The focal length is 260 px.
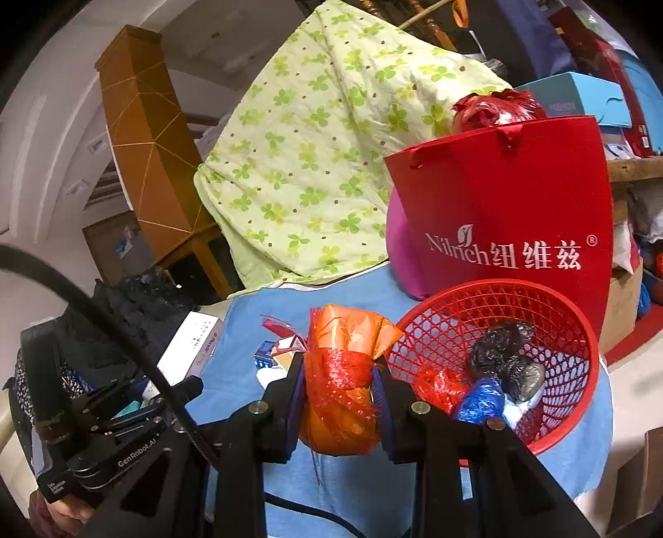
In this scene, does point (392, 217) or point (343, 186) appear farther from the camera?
point (343, 186)

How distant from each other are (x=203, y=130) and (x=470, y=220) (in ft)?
15.178

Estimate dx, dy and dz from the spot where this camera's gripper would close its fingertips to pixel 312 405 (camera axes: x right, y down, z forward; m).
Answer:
(-0.011, 0.011, -0.032)

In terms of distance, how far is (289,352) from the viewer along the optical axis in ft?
1.566

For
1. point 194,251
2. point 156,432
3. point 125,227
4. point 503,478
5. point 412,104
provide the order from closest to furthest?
point 503,478, point 156,432, point 412,104, point 194,251, point 125,227

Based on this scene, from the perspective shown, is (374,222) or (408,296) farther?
(374,222)

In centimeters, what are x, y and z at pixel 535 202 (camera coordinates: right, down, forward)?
(21.1, -9.4, 19.4)

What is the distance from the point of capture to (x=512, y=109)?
0.278 metres

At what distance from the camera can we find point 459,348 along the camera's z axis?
0.330 meters

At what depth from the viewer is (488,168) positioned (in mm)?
211

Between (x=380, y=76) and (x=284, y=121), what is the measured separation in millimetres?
573

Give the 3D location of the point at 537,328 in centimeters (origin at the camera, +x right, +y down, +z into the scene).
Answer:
(25.6, 4.7, 24.6)

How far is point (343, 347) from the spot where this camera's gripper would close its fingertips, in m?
0.018

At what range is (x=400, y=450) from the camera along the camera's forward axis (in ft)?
0.205

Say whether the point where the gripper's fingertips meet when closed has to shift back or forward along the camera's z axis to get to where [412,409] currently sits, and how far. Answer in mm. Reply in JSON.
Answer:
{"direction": "back", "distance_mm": 55}

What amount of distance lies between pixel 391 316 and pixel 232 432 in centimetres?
52.9

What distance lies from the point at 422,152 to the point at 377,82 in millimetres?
617

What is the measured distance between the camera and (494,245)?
0.267 m

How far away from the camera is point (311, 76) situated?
2.872 ft

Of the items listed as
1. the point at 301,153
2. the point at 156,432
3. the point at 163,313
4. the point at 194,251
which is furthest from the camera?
the point at 194,251

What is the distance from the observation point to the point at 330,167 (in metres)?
1.045

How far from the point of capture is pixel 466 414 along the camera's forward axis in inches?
8.07

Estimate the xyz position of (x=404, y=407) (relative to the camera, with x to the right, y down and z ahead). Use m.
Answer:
(0.024, 0.040, 0.078)

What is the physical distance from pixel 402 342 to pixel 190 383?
0.233 m

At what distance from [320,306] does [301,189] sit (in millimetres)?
619

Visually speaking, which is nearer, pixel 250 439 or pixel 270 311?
pixel 250 439

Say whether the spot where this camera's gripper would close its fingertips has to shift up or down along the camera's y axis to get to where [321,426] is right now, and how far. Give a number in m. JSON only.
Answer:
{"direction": "down", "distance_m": 0.019}
